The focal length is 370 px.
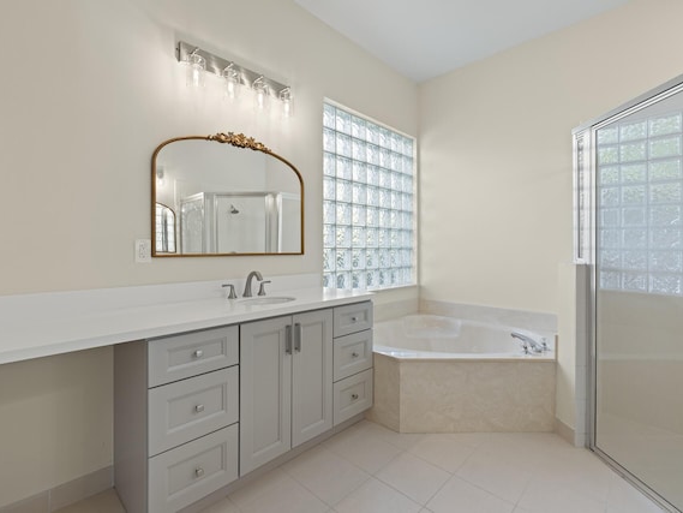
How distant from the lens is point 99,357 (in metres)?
1.62

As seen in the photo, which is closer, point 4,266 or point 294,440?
point 4,266

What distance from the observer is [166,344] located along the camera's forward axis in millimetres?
1342

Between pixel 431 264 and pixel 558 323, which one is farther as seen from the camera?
pixel 431 264

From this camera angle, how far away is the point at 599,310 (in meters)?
2.01

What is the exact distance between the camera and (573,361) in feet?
6.88

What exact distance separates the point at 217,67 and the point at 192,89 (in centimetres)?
20

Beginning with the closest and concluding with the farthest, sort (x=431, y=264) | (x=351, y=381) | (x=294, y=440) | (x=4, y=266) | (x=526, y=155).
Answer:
(x=4, y=266)
(x=294, y=440)
(x=351, y=381)
(x=526, y=155)
(x=431, y=264)

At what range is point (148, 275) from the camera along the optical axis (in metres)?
1.78

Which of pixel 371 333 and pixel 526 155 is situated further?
pixel 526 155

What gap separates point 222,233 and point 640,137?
2185mm

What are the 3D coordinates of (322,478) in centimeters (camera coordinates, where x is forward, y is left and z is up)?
(176, 9, -106)

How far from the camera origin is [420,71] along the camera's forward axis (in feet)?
10.9

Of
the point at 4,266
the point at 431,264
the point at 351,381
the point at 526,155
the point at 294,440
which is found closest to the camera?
the point at 4,266

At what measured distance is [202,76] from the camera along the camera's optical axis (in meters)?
1.99

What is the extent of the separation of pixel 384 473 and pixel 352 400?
17.4 inches

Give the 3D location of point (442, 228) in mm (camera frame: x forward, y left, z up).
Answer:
(3401, -931, 256)

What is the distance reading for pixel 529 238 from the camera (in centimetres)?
287

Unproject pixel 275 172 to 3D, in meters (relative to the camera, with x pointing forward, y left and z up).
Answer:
(2.36, 0.43, 0.54)

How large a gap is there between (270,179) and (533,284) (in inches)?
83.5

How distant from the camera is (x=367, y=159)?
3.15 metres

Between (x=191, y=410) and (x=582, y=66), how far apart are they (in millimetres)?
3190

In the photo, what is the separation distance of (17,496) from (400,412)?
1795 mm
